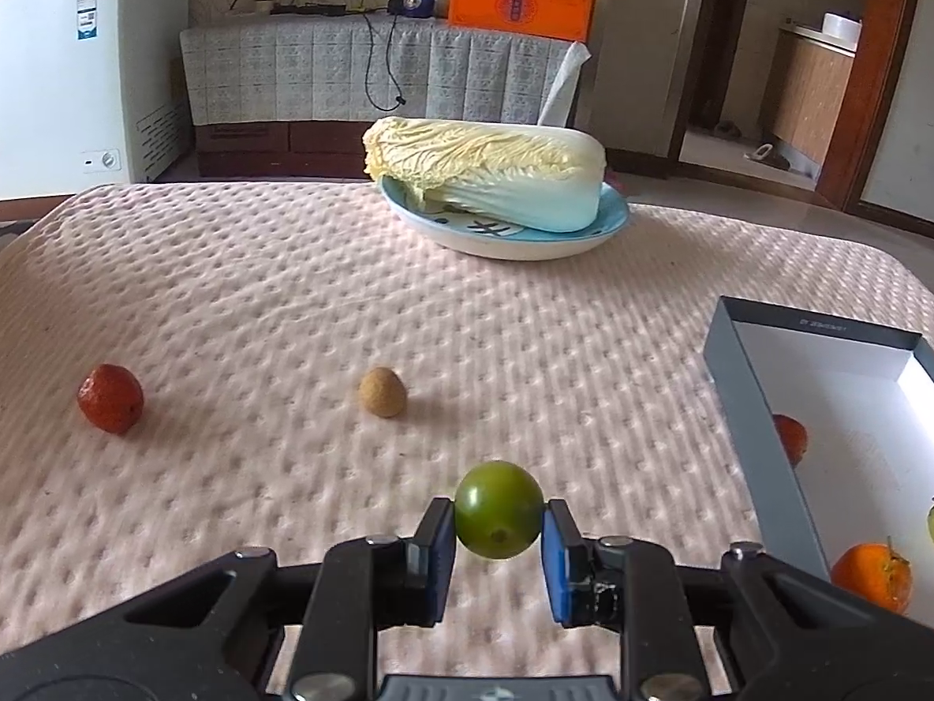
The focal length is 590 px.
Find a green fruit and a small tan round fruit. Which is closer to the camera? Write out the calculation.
Green fruit: pixel (498, 502), depth ≈ 14.2 cm
Small tan round fruit: pixel (384, 395), depth ≈ 27.5 cm
Depths: 14.2 < 27.5
Closer: green fruit
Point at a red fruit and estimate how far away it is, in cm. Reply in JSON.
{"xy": [113, 399], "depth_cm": 23.6}
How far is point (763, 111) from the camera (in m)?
3.078
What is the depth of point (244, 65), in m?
1.447
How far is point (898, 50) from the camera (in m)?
1.791
